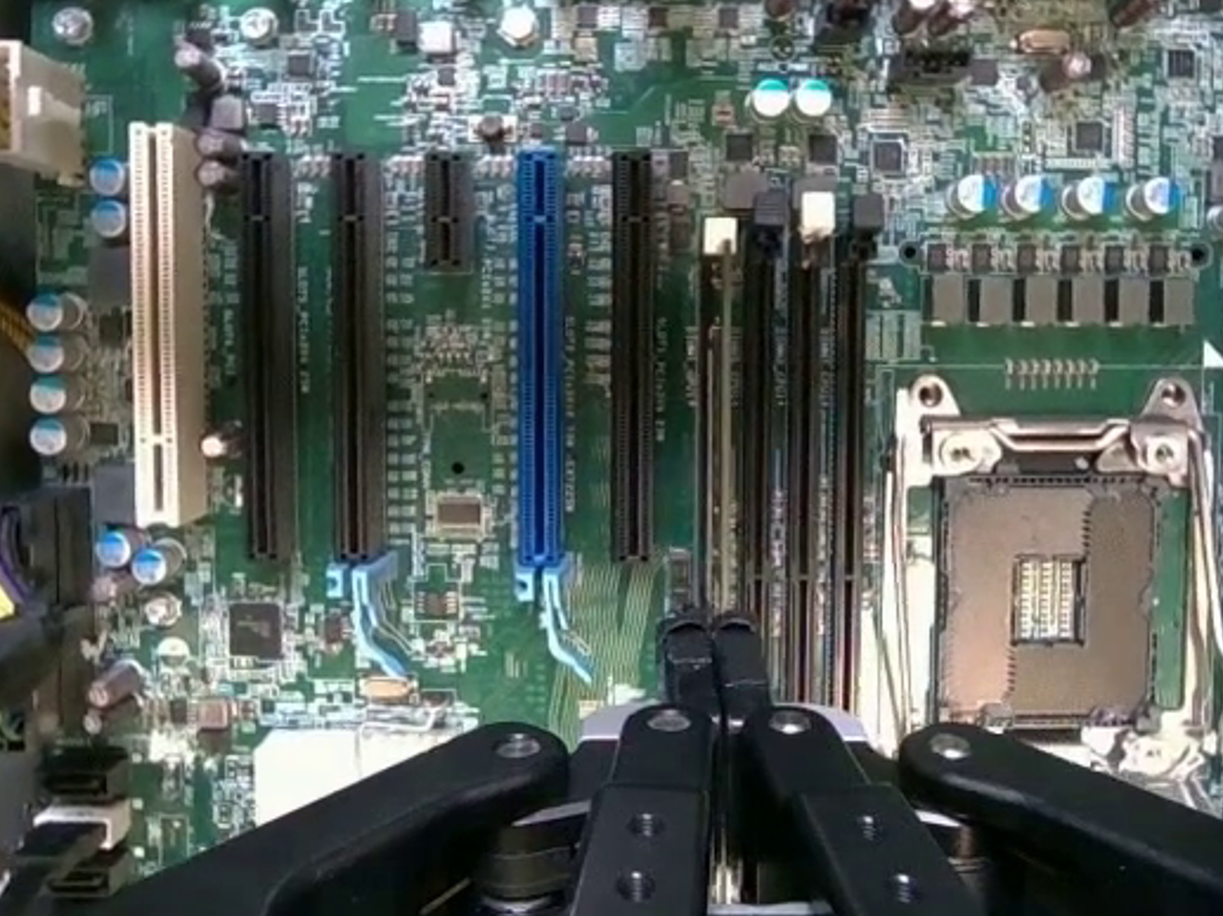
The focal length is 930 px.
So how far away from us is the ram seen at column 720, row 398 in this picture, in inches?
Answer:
It's 8.2 in away.
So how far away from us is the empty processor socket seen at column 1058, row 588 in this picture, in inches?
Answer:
It's 8.4 in away.
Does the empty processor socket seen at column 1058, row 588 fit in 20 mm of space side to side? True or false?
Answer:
false
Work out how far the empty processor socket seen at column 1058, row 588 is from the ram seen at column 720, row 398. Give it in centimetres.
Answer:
Close to 8.9 cm.
